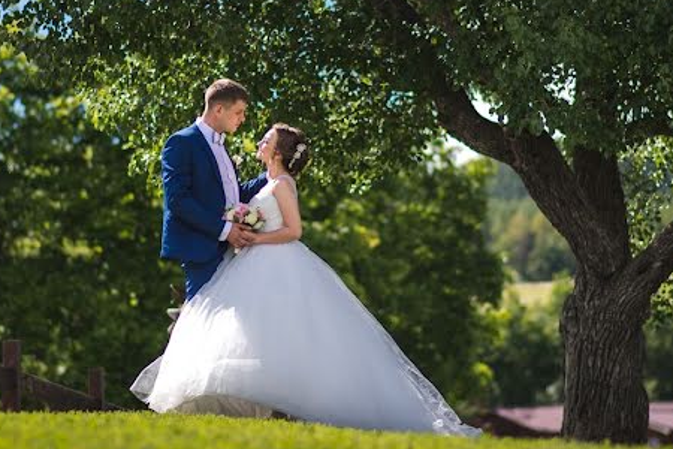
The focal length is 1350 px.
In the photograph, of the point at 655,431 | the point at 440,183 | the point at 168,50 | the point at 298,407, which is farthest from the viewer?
the point at 655,431

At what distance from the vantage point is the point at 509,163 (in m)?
17.1

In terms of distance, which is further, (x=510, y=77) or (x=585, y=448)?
(x=510, y=77)

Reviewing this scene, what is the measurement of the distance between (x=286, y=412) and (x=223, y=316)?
0.91 metres

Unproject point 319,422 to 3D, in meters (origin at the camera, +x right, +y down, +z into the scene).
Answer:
(-0.13, 1.53, 10.48)

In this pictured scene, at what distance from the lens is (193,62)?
57.5 feet

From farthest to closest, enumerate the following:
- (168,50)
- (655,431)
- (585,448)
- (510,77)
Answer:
(655,431)
(168,50)
(510,77)
(585,448)

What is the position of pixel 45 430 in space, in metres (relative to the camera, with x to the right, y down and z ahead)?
(-1.66, 1.17, 7.79)

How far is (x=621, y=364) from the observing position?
53.2 feet

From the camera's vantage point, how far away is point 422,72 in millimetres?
16264

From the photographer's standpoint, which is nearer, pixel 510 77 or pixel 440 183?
pixel 510 77

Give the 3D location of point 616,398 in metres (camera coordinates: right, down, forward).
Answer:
(3.36, 2.09, 16.16)

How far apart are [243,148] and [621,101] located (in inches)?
231

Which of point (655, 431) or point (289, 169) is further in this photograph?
point (655, 431)

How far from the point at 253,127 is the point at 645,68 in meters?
5.87

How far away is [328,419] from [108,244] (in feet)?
91.5

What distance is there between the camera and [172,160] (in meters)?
11.1

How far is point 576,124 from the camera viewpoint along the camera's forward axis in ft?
43.6

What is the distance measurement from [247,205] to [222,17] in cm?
468

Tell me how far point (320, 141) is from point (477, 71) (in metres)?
3.55

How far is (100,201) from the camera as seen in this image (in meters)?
37.3

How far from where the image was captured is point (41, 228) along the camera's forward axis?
36106 mm

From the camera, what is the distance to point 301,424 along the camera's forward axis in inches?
375
